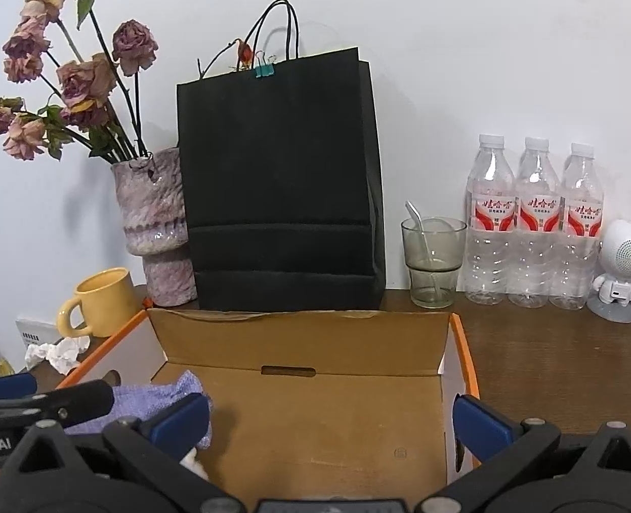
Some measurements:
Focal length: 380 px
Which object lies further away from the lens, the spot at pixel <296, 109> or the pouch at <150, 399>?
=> the spot at pixel <296, 109>
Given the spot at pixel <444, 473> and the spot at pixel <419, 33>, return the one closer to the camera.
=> the spot at pixel <444, 473>
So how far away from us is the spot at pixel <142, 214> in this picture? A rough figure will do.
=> 506 mm
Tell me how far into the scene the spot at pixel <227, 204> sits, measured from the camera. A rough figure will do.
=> 473 mm
